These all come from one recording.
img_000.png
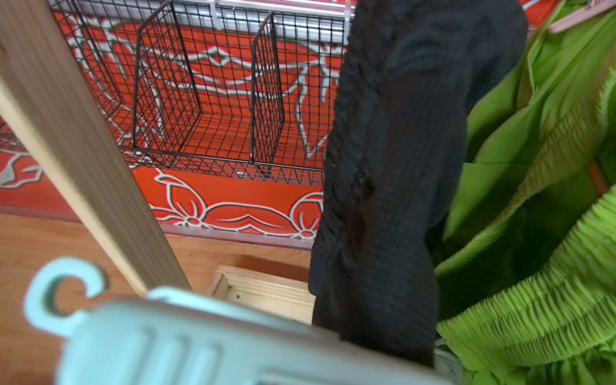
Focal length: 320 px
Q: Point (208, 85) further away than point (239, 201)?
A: No
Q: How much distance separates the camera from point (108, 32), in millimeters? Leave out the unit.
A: 446
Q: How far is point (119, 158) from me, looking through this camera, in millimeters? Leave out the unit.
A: 266
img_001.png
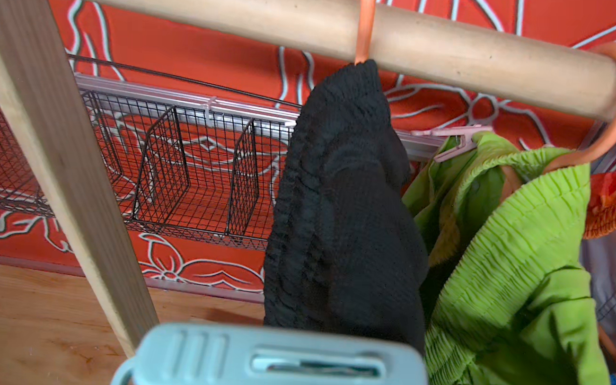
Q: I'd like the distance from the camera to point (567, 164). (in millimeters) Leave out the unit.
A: 169
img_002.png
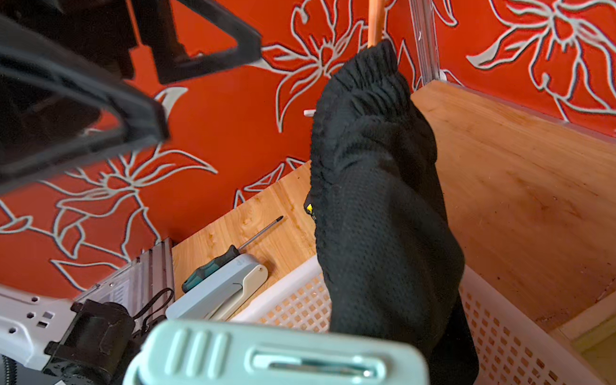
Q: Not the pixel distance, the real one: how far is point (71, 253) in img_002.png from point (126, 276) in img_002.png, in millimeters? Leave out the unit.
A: 109
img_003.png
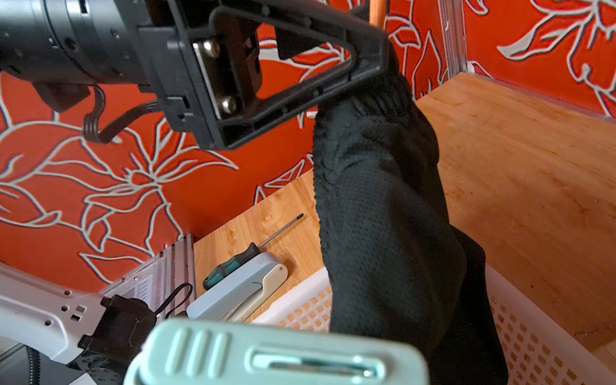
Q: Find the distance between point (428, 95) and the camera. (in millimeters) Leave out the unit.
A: 722
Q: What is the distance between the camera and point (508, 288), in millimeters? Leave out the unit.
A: 248
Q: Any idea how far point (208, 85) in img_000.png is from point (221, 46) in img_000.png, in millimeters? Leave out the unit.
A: 60
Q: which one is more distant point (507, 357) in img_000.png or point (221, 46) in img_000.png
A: point (221, 46) in img_000.png
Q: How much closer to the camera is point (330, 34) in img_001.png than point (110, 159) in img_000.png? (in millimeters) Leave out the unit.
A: 91
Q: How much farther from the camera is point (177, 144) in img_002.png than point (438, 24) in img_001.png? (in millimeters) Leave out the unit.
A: 522
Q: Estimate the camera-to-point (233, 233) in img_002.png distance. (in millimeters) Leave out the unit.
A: 666
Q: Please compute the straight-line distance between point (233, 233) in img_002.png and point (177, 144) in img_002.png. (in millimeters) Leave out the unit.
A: 198
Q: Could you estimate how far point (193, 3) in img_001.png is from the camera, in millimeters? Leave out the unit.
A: 179
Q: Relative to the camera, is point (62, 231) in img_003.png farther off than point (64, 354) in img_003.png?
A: Yes
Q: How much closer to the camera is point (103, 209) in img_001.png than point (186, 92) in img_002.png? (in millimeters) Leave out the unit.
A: 333
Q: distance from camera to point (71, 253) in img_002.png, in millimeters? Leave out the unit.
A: 699
